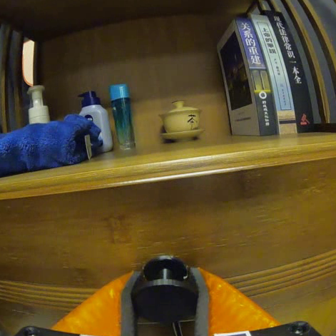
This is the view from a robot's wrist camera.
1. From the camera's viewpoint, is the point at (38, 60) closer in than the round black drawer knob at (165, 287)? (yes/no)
No.
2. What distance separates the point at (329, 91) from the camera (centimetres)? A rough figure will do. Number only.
28
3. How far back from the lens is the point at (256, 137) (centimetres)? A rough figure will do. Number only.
32
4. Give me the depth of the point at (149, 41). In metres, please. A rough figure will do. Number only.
0.48
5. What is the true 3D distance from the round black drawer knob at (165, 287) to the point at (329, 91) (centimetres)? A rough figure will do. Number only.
37
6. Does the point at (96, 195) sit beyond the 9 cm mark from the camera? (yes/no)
Yes.
